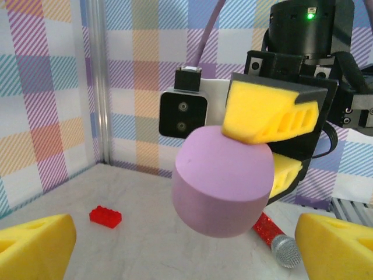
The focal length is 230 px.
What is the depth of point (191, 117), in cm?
19.6
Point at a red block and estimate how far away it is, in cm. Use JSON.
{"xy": [105, 216], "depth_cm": 48.8}
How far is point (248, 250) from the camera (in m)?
0.438
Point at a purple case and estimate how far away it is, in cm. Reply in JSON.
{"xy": [221, 186], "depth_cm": 8.0}
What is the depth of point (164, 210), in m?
0.547
